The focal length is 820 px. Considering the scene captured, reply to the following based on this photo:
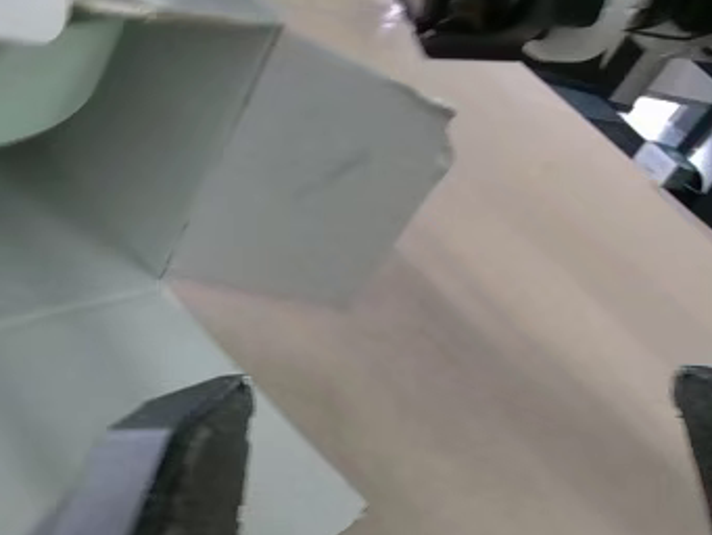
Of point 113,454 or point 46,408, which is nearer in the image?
point 113,454

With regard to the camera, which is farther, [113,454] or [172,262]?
[172,262]

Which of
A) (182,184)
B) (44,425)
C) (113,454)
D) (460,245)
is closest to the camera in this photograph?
(113,454)

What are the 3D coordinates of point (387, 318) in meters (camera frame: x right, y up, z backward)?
(0.011, -0.017, -0.272)

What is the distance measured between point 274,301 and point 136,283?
43mm

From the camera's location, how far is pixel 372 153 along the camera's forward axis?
0.216 m

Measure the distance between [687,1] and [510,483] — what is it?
0.458 feet

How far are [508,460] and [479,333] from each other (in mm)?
63

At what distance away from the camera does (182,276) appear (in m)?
0.229

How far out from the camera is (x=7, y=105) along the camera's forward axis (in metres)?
0.147

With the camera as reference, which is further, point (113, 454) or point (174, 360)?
point (174, 360)

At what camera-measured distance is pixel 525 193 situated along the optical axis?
43.5 centimetres

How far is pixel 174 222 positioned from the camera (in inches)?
8.48

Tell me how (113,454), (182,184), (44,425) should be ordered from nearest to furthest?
(113,454) → (44,425) → (182,184)

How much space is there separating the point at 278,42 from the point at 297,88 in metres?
0.014

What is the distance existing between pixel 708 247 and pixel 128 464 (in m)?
0.548

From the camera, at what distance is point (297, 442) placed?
203 millimetres

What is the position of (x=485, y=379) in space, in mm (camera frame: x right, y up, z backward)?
(44, -38, -276)

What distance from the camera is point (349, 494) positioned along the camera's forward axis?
198 millimetres

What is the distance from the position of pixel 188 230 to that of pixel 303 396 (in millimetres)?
52

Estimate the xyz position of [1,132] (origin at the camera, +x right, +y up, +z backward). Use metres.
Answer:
(-0.061, 0.023, -0.150)

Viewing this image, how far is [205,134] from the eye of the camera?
0.658 feet

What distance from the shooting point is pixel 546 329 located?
0.330m
